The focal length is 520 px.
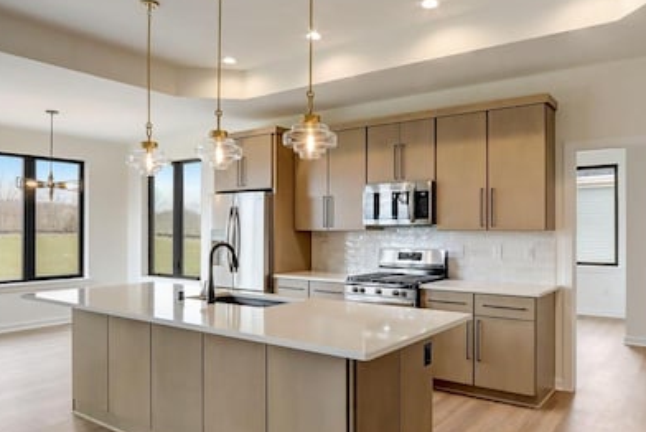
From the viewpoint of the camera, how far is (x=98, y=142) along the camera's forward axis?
25.9 ft

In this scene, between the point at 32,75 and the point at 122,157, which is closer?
the point at 32,75

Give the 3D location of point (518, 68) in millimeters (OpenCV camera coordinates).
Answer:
(1592, -1197, 4042)

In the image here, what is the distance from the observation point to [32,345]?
247 inches

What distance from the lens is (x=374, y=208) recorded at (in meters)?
4.82

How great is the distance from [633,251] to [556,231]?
2.17 meters

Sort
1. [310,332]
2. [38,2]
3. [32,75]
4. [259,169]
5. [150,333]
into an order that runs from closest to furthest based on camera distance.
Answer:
[310,332]
[150,333]
[38,2]
[32,75]
[259,169]

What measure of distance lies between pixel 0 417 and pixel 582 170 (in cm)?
737

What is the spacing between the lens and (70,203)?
7.74 m

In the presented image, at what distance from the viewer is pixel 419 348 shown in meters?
2.71

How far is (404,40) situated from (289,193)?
2122mm

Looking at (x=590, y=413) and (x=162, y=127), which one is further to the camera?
(x=162, y=127)

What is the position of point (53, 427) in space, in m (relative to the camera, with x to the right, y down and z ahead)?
(-1.77, 1.42, 3.67)

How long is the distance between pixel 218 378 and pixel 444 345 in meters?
1.96

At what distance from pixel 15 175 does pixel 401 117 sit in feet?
17.5

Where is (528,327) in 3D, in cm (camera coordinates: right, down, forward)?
(151, 82, 362)

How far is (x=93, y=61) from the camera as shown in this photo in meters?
4.59

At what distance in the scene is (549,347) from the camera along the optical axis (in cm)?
391

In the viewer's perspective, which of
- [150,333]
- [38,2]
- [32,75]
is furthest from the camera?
[32,75]

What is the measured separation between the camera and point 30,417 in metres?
3.88

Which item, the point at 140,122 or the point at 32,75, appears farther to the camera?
the point at 140,122

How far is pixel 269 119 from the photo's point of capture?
241 inches

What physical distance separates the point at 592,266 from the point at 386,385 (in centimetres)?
597
